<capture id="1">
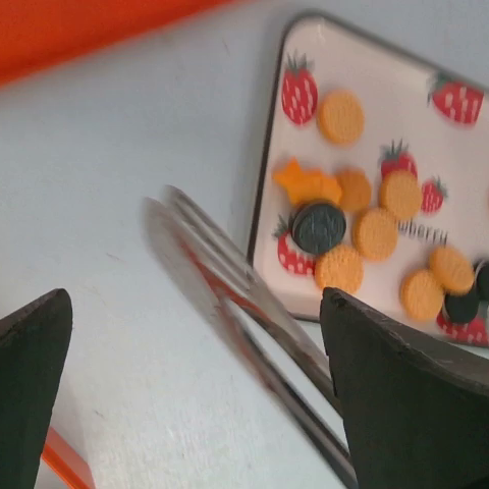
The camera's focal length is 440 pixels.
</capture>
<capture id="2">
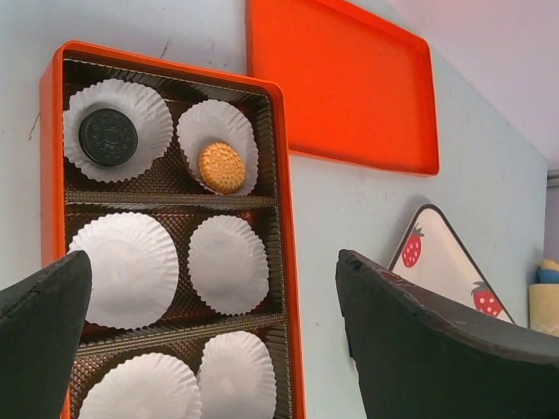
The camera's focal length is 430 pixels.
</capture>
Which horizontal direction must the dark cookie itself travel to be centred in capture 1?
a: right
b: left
b
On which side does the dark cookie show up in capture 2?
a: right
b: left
b
